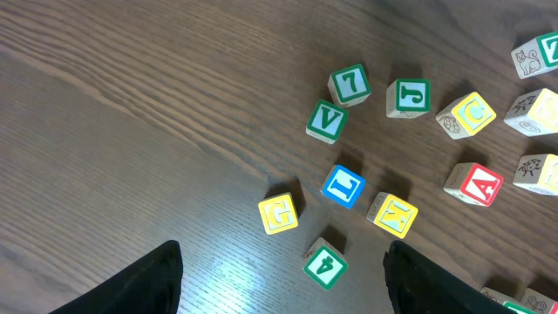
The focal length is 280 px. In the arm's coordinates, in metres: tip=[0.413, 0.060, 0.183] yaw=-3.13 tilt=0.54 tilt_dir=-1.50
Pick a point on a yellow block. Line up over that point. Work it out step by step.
Yellow block: at (277, 212)
Spot straight below the gripper: (286, 210)
Gap right in the picture ≈ -0.008 m
Gap up in the picture ≈ -0.002 m
Picture right, in the arm's axes = (cos(yaw), sin(yaw)) = (cos(-3.13), sin(-3.13)) = (-1.000, -0.012)
Picture up, in the arm's axes = (-sin(yaw), cos(yaw)) = (0.012, -1.000)
Move = gap right × picture right + gap up × picture up = -0.008 × (-1.000, -0.012) + (-0.002) × (0.012, -1.000) = (0.008, 0.002) m
Goal = tip + move = (0.413, 0.060) + (0.008, 0.002) = (0.421, 0.062) m
Length of the move = √(0.008² + 0.002²) = 0.008 m
Already lined up (within 0.02 m)? 0.008 < 0.02, so yes
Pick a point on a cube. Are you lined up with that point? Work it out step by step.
Cube: at (347, 83)
Spot straight below the gripper: (286, 210)
Gap right in the picture ≈ 0.054 m
Gap up in the picture ≈ 0.115 m
Picture right, in the arm's axes = (cos(yaw), sin(yaw)) = (cos(-3.13), sin(-3.13)) = (-1.000, -0.012)
Picture up, in the arm's axes = (-sin(yaw), cos(yaw)) = (0.012, -1.000)
Move = gap right × picture right + gap up × picture up = 0.054 × (-1.000, -0.012) + 0.115 × (0.012, -1.000) = (-0.053, -0.116) m
Goal = tip + move = (0.413, 0.060) + (-0.053, -0.116) = (0.360, -0.056) m
Length of the move = √((-0.053)² + (-0.116)²) = 0.128 m
Lined up (within 0.02 m)? 0.128 ≥ 0.02, so no
